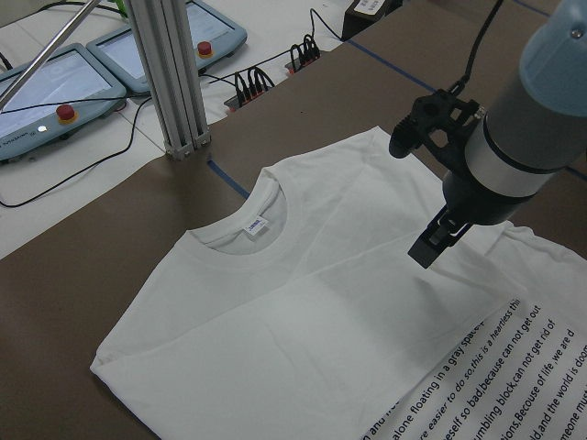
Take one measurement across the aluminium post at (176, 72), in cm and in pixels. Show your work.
Physical size ≈ 6.7 cm
Endpoints: (146, 81), (197, 67)
Size in pixels = √((197 - 146)² + (81 - 67)²) = 53 px
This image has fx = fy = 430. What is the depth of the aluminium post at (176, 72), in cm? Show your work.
Depth = focal length × physical size / size in pixels = 430 × 6.7 / 53 = 54.4 cm
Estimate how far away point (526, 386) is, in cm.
47.8
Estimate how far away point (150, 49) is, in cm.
50.8
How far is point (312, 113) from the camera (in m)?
0.724
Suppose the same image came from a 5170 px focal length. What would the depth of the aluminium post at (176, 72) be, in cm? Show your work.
Depth = focal length × physical size / size in pixels = 5170 × 6.7 / 53 = 653.6 cm
